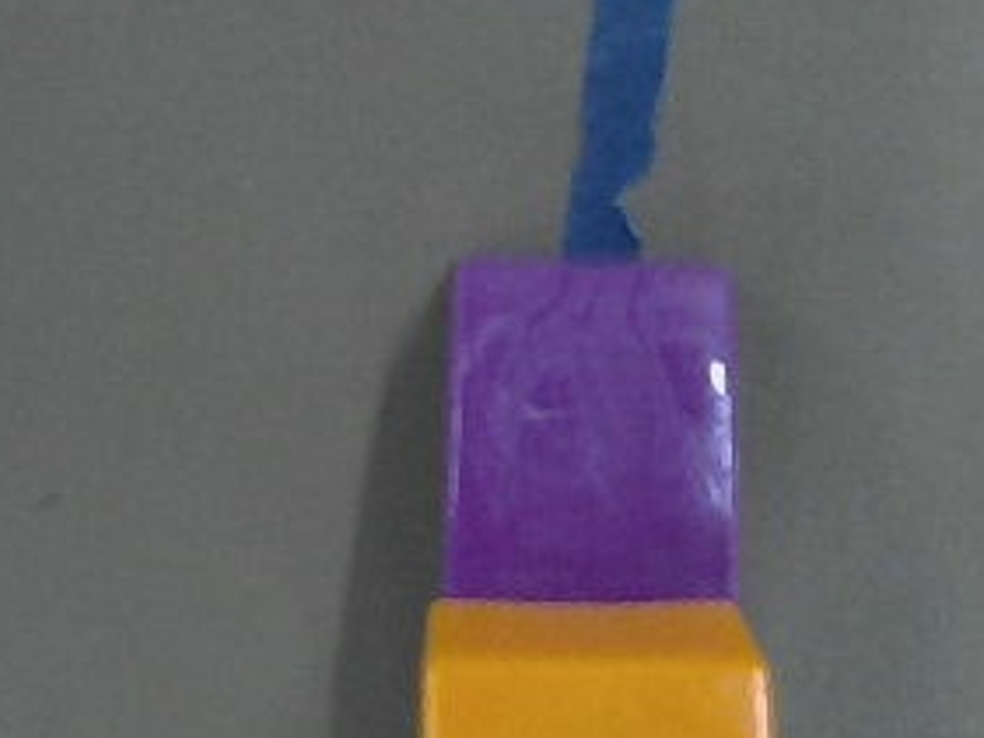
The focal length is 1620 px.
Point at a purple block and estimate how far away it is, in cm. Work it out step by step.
Location: (593, 372)
Edges: (449, 430), (730, 430)
Size in the image = 730 - 449 = 281 px
Actual size ≈ 3.1 cm
Distance = focal length × actual size / size in the image = 1620 × 3.1 / 281 = 17.9 cm
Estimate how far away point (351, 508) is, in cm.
20.2
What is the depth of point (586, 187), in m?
0.20
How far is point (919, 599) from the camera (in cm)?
20.2
